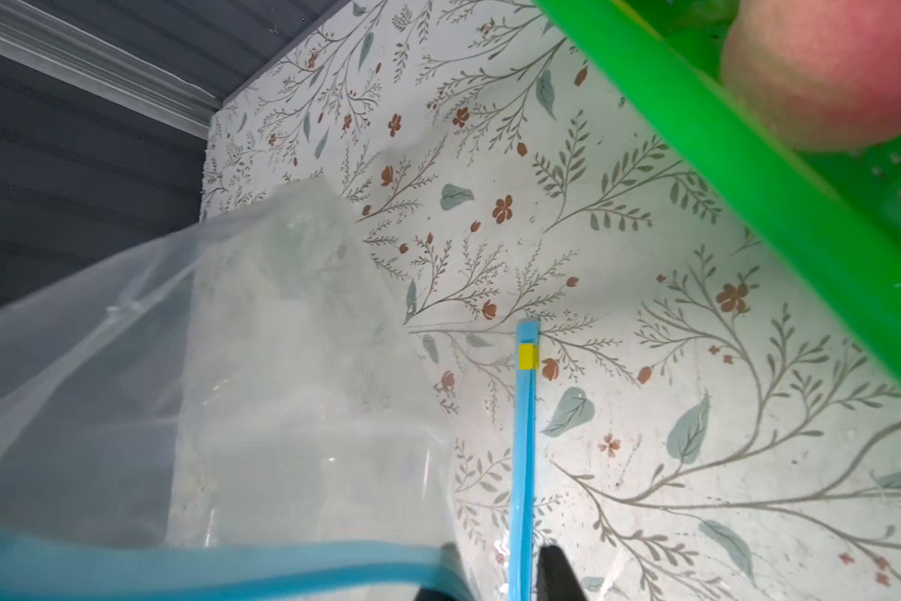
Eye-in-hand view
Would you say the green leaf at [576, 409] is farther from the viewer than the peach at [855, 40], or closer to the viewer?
Farther.
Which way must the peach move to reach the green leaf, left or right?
Left.
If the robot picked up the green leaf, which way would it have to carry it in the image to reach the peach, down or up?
Up.
